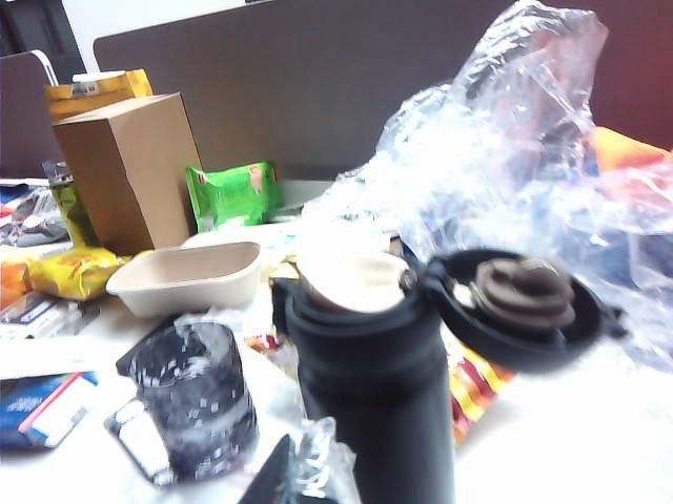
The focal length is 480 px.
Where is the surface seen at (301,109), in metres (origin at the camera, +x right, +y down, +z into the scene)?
(-0.067, -0.230, 0.781)

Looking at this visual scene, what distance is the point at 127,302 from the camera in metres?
0.562

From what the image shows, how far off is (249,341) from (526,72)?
1.113ft

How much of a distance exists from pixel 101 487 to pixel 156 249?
36.0cm

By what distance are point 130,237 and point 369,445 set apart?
57.8 cm

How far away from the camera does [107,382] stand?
48.9 cm

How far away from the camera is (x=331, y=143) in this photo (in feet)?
2.580

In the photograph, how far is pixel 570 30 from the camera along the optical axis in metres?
0.422

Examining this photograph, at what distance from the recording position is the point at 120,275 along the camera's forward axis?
58.6 cm

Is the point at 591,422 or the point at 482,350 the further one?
the point at 591,422

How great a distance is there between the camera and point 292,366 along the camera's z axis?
0.397 meters

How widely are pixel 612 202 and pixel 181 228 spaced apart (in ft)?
1.912

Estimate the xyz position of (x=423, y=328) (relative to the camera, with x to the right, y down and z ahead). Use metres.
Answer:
(0.028, 0.027, 0.168)

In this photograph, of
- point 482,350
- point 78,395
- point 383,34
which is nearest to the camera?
point 482,350

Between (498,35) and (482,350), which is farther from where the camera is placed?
(498,35)

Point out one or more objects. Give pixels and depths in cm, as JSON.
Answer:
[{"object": "thermos", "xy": [373, 390], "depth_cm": 17.4}, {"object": "cup", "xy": [195, 403], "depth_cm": 33.0}]

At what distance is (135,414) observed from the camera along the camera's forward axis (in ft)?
1.044

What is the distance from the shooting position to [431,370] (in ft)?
0.590
